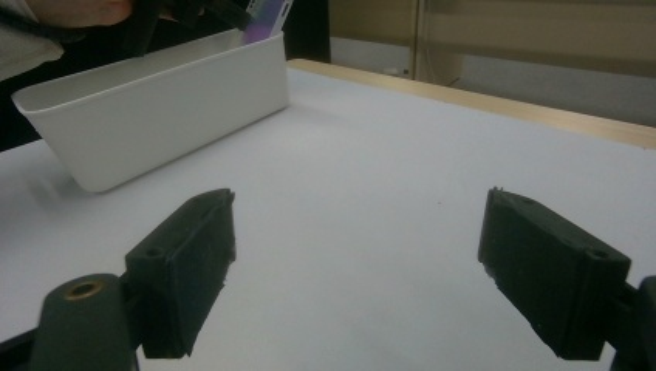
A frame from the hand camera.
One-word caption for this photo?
Gripper
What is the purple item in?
The white bin
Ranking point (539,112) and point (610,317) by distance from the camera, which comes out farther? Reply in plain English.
The more distant is point (539,112).
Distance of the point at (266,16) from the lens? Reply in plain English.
Somewhere near 38.7 cm.
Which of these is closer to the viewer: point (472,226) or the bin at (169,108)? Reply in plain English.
It's point (472,226).
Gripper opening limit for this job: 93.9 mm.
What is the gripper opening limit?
93.9 mm
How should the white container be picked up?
Grip it gently by the rim and keep it level so nothing spills out.
